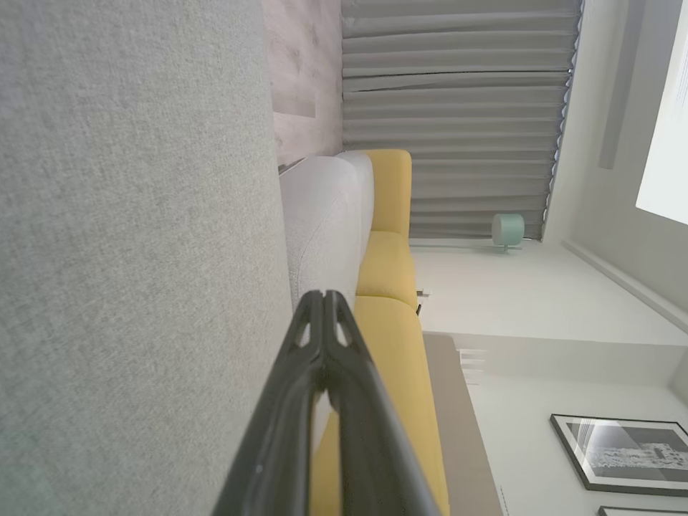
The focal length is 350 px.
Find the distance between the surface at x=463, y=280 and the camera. 2.75m
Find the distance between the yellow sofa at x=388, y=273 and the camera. 2.04m
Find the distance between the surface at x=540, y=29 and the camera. 3.11m
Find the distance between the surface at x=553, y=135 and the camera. 3.37m
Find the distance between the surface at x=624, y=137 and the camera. 2.92m
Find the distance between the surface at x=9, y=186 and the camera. 0.09m
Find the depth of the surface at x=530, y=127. 3.37m
